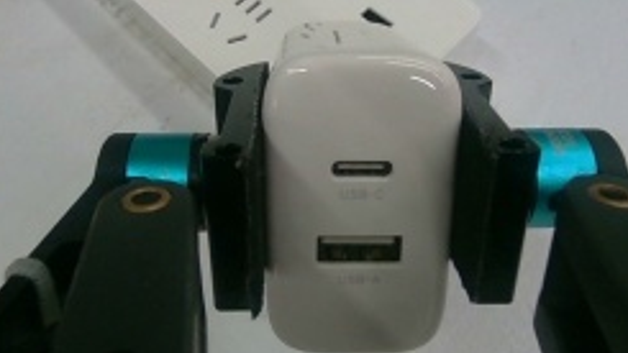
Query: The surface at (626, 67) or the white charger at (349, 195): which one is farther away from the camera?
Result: The more distant is the surface at (626, 67).
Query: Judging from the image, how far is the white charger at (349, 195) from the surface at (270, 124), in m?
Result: approx 0.019 meters
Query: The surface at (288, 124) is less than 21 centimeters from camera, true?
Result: yes
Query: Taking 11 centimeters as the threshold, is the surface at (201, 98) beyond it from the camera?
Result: yes
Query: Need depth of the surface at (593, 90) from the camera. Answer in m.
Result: Depth: 0.212 meters.
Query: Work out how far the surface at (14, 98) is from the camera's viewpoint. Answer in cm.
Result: Approximately 24.3 centimeters.
